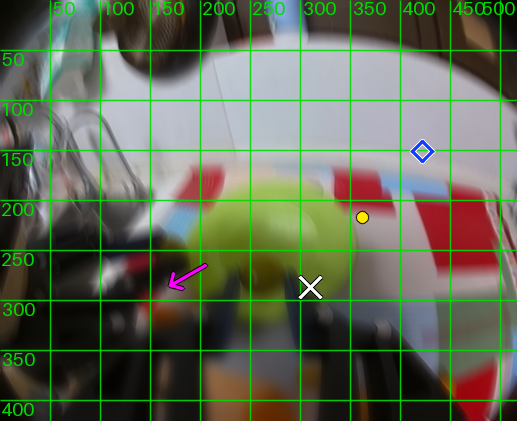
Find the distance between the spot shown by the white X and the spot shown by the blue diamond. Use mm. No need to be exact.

308 millimetres

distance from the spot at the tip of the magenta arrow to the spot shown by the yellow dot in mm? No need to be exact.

281 millimetres

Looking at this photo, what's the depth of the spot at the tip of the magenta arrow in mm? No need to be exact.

233 millimetres

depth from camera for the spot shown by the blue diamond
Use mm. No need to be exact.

249 millimetres

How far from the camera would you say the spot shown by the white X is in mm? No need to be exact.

193 millimetres

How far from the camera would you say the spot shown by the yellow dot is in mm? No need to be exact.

262 millimetres

